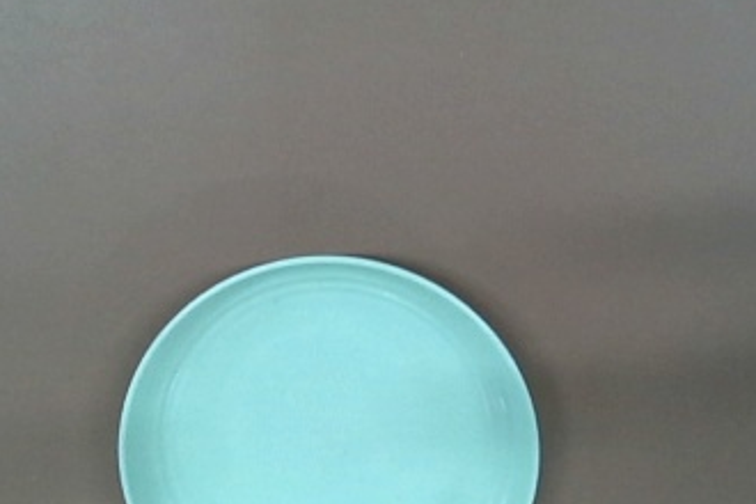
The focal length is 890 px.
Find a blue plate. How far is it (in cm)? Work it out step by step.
Pixel: (328, 438)
Edges: (120, 452), (537, 452)
Size in pixels = 537 − 120 = 417 px
Physical size ≈ 19.7 cm
Depth = focal length × physical size / size in pixels = 890 × 19.7 / 417 = 42.0 cm
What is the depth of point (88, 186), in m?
0.421
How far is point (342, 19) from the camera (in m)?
0.402
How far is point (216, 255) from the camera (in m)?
0.426
